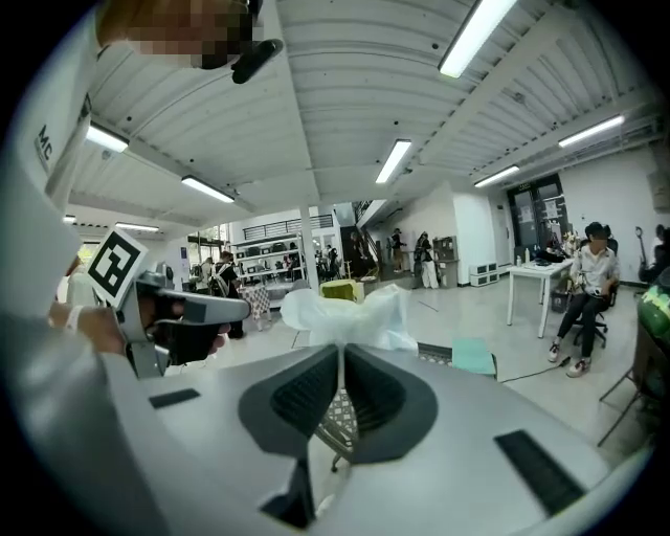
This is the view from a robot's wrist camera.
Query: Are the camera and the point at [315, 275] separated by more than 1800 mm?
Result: yes
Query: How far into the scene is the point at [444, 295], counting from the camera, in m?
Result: 3.116 m
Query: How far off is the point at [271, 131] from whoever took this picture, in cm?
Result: 161.0 cm
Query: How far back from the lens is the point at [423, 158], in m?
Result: 2.366 m
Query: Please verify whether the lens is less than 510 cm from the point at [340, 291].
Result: yes
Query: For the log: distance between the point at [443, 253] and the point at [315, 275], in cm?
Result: 351.7 cm
